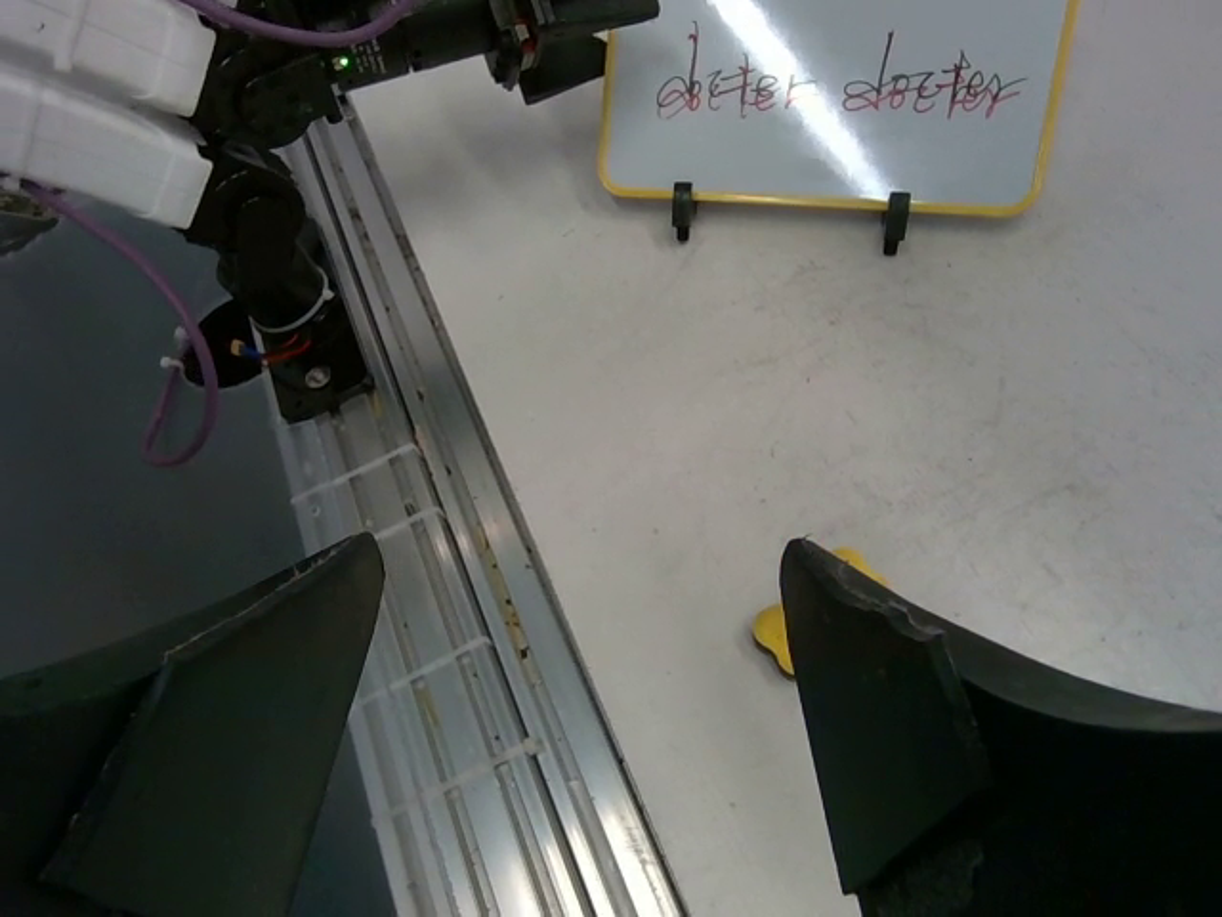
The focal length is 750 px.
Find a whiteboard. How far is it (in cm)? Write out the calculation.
Location: (812, 104)
Edges: (604, 107), (1054, 107)
Apparent size = 1054 − 604 = 450 px
True size ≈ 29.7 cm
Distance from the camera = focal length × true size ÷ apparent size = 750 × 29.7 ÷ 450 = 49.5 cm
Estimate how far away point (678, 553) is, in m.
0.441
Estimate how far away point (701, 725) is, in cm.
39.5
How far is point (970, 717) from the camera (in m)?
0.072
